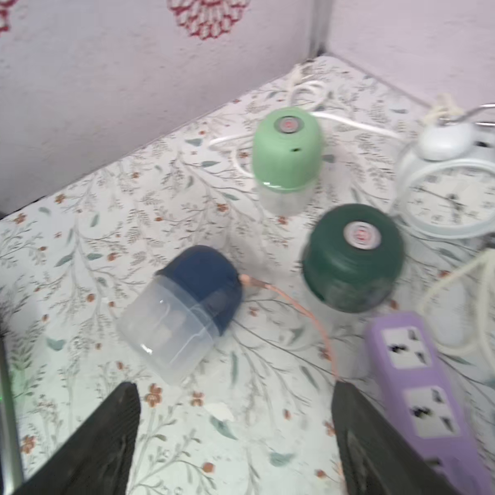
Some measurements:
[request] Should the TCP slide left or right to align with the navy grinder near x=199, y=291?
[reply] left
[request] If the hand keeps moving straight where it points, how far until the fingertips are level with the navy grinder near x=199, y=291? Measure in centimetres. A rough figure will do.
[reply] 15 cm
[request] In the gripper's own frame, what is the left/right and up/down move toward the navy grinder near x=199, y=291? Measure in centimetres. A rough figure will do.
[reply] 4 cm to the left and 6 cm down
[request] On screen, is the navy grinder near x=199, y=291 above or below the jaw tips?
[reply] above
